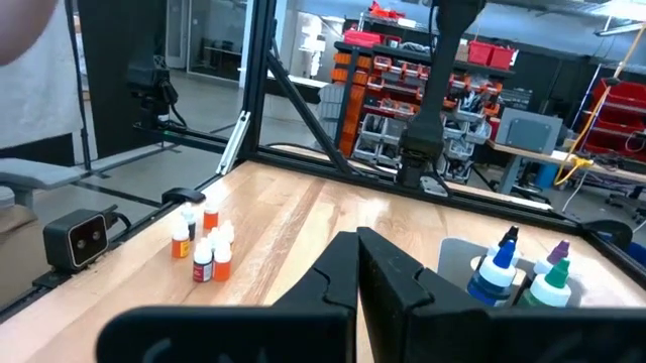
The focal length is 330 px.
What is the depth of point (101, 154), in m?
2.367
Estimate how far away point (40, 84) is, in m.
1.807
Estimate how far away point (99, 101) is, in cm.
222.5
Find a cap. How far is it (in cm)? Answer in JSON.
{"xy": [559, 252], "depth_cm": 30.2}
